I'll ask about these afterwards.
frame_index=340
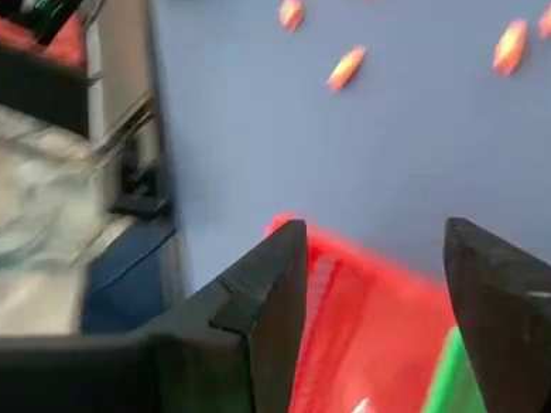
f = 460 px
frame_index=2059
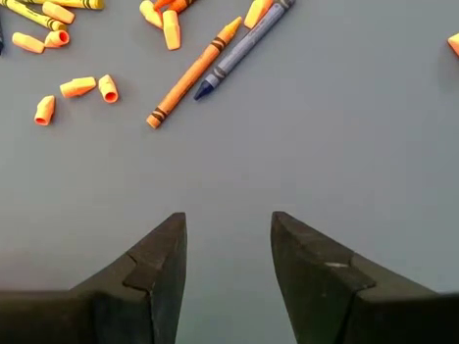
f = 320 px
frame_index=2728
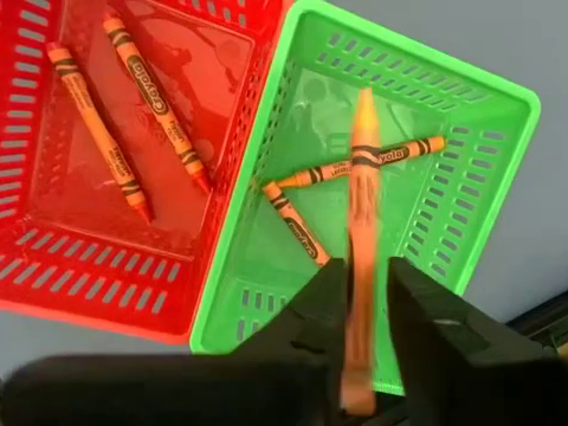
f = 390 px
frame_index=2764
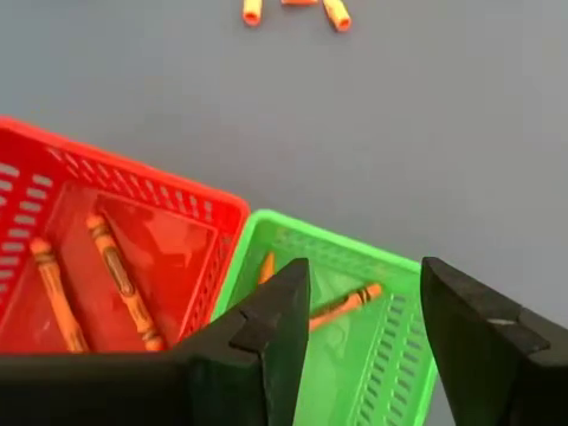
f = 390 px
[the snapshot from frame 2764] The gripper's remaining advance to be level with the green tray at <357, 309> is 10.7cm.
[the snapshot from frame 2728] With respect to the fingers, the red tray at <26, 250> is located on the left.
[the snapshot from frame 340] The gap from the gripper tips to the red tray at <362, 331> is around 16.5cm.
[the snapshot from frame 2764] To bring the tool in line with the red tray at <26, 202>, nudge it left.
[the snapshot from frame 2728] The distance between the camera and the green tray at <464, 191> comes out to 19.1cm.
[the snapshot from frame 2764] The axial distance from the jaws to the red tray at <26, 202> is 7.9cm.
